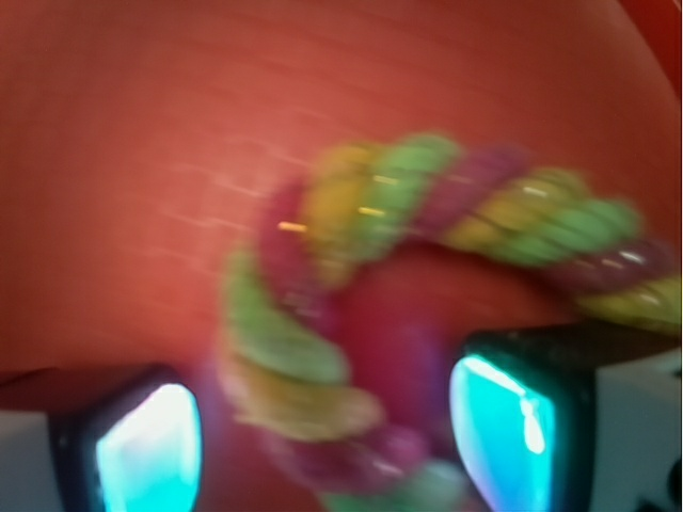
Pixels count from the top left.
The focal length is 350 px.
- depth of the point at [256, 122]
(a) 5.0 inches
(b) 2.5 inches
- b
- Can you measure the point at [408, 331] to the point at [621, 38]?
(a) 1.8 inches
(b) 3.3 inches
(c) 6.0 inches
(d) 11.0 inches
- b
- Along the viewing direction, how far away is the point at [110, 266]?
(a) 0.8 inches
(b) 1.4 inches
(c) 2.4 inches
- c
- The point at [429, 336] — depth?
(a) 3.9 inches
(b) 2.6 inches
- b
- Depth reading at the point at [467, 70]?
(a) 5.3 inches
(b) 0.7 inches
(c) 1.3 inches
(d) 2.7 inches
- d
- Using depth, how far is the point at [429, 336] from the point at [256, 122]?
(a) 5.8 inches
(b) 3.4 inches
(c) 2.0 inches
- c
